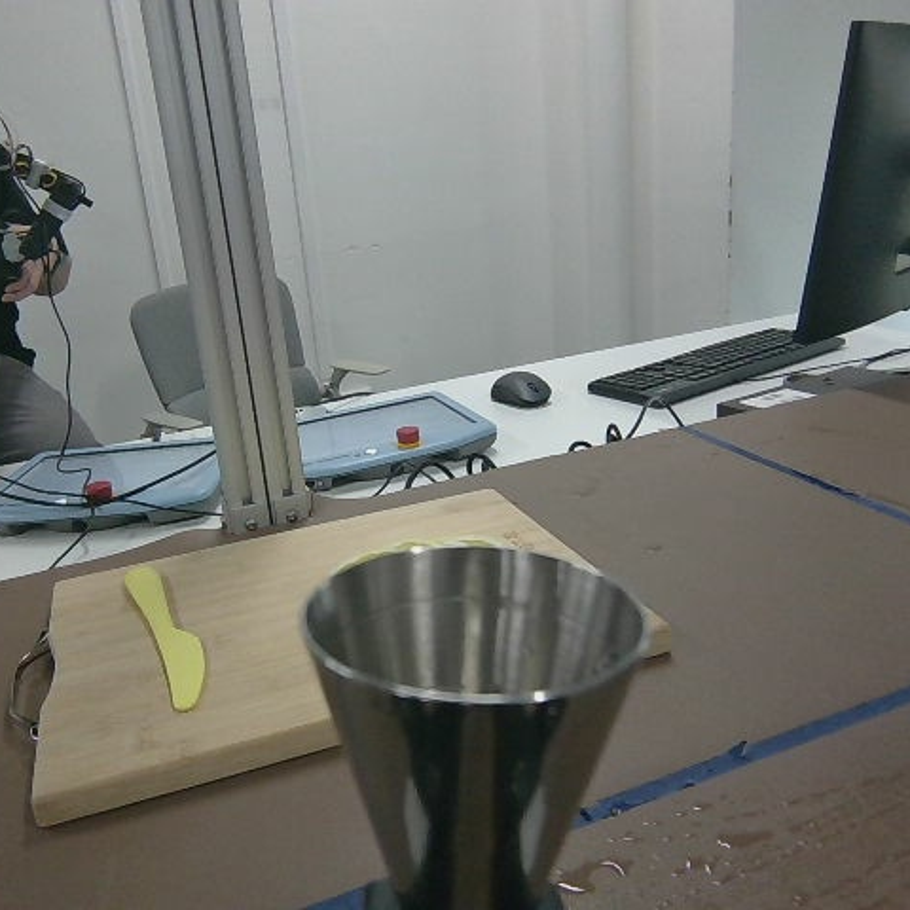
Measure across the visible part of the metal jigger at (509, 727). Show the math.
Real size ~ 4.5 cm
Edges: (338, 727), (609, 727)
Apparent size = 609 - 338 = 271 px
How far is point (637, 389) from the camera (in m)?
1.279
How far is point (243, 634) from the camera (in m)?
0.512
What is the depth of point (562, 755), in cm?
13.5
